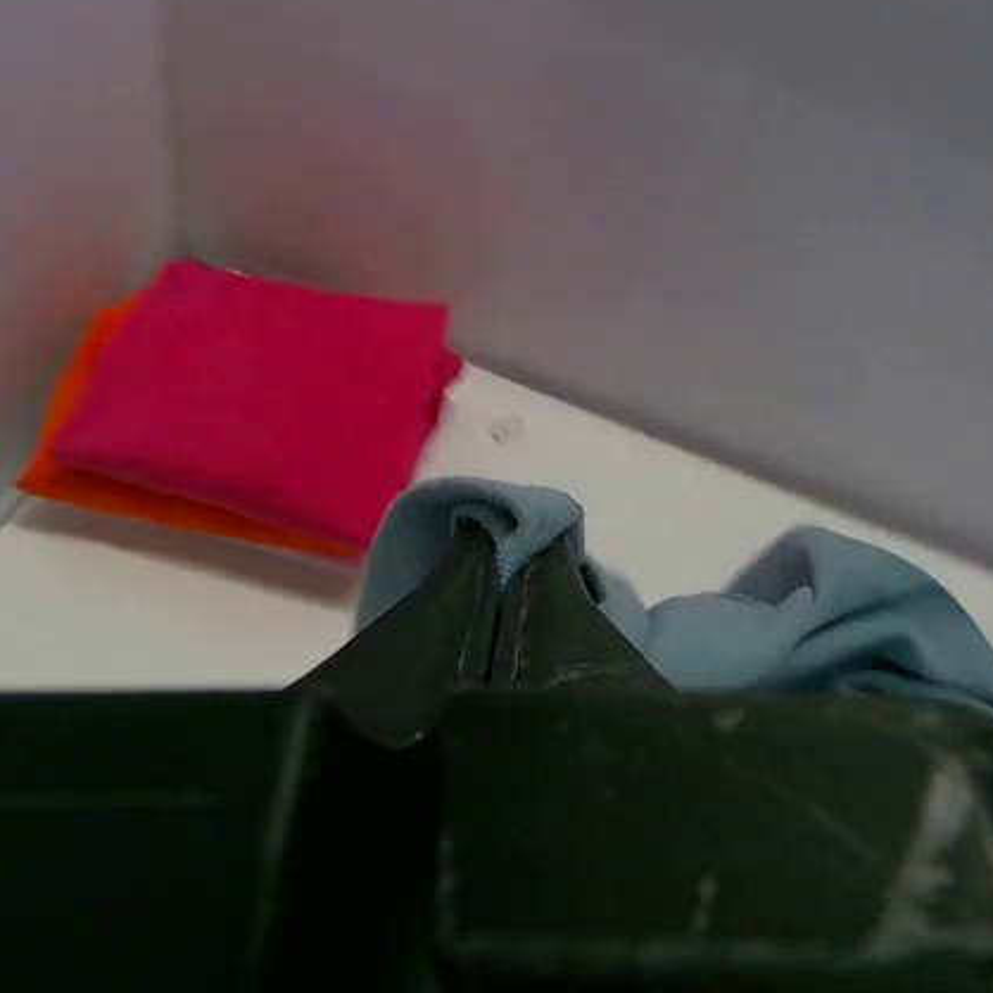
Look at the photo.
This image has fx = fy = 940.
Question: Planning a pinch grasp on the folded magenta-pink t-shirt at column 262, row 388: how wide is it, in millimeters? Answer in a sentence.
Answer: The folded magenta-pink t-shirt at column 262, row 388 has a width of 212 millimeters.

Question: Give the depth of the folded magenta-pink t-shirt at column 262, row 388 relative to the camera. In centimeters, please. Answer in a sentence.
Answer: The folded magenta-pink t-shirt at column 262, row 388 lies at roughly 59.4 centimeters from the camera.

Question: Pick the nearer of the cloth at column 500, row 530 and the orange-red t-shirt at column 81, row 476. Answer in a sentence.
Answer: From the camera's viewpoint, the closer of the cloth at column 500, row 530 and the orange-red t-shirt at column 81, row 476 is the cloth.

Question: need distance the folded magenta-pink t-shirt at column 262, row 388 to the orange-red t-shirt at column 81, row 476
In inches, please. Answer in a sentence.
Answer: The straight-line distance between the folded magenta-pink t-shirt at column 262, row 388 and the orange-red t-shirt at column 81, row 476 is 4.7 inches.

